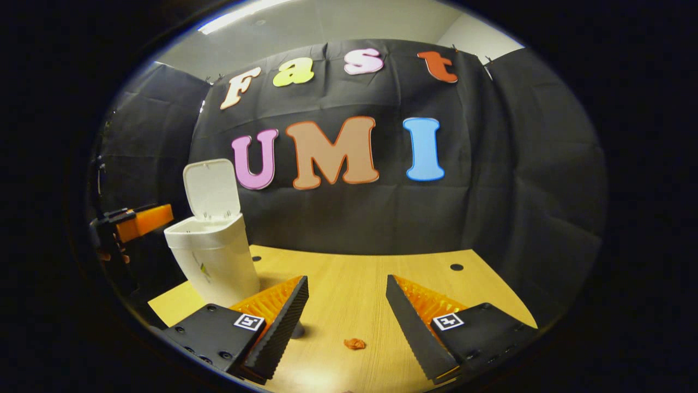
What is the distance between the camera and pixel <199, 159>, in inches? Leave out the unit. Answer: 29.5
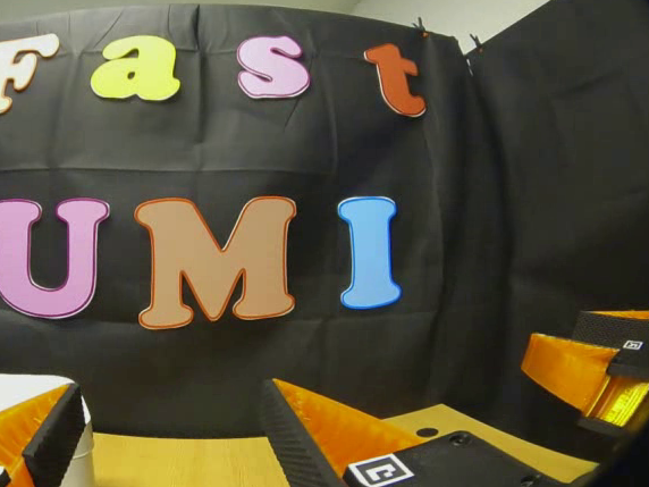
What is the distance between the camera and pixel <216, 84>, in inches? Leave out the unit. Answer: 28.6
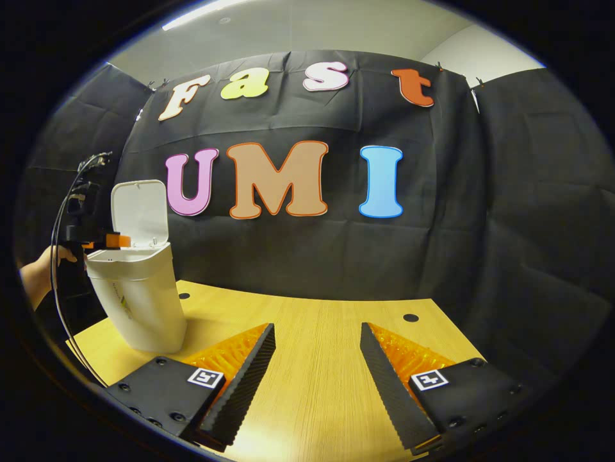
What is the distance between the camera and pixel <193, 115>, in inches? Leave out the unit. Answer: 27.8
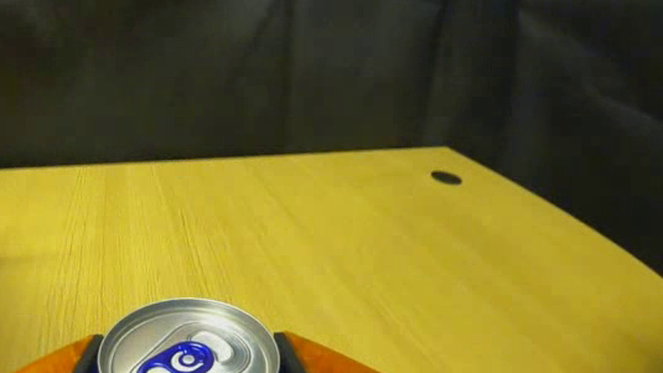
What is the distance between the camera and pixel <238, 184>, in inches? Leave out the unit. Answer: 20.0
